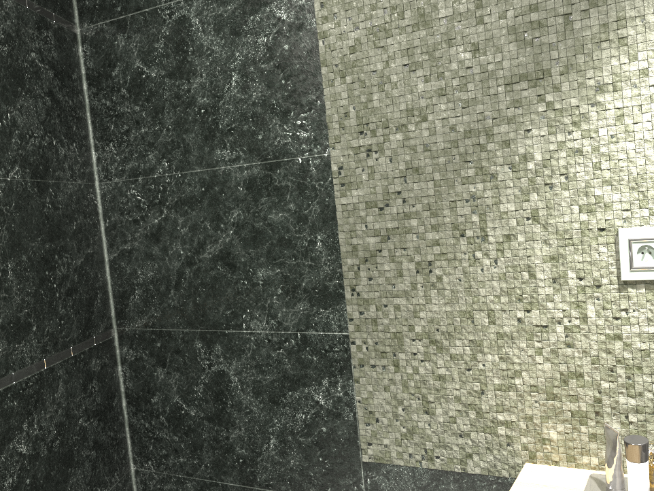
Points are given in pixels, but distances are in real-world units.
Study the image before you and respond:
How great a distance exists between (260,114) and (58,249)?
0.80 metres

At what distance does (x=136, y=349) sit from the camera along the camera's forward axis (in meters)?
2.36

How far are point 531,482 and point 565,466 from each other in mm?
123

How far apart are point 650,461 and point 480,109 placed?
12.9m

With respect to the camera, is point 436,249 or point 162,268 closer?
point 436,249

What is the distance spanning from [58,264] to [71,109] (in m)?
0.56

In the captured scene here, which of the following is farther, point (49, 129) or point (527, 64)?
point (49, 129)

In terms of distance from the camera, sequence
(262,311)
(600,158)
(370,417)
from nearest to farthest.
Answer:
(600,158) → (370,417) → (262,311)

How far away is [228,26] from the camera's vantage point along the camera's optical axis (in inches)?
77.2

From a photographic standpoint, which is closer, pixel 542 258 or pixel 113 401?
pixel 542 258

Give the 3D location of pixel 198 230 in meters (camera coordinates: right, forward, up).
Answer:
(-0.43, 2.13, 0.05)

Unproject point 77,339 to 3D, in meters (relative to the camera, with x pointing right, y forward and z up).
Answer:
(-0.83, 2.16, -0.31)

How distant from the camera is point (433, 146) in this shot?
1.61 meters

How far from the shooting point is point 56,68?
2180mm

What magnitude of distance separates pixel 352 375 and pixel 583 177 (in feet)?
2.99

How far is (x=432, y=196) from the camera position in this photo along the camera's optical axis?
64.2 inches

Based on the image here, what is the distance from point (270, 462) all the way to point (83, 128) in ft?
4.50

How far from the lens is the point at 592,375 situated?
144 cm

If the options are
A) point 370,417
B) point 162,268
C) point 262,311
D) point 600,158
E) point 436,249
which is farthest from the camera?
point 162,268

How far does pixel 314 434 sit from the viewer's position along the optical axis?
6.39 ft

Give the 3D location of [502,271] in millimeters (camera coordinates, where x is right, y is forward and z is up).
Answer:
(467, 1539, -70)

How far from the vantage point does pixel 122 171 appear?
230 cm

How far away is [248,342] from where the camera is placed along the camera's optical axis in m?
2.06
